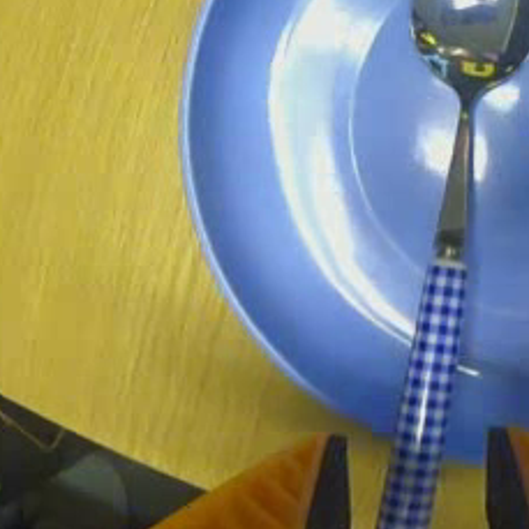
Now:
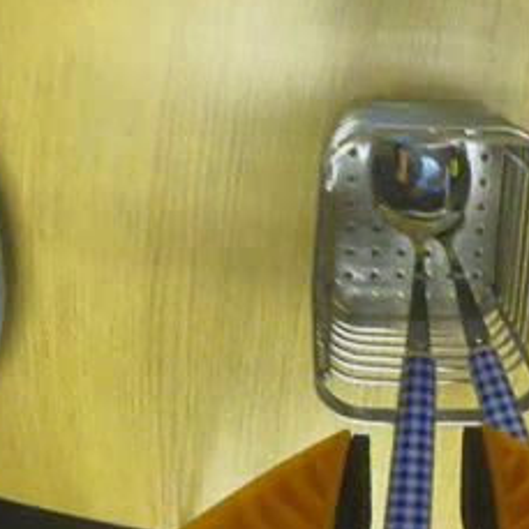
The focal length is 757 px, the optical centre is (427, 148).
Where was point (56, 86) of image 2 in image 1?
out of view
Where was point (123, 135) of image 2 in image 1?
out of view
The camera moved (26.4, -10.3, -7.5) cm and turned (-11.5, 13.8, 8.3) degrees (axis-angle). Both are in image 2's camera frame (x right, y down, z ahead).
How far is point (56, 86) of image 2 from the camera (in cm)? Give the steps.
In image 1: out of view, so can't triangulate
Estimated depth: about 30.0 cm
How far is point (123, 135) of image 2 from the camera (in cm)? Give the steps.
In image 1: out of view, so can't triangulate
Estimated depth: about 30.6 cm
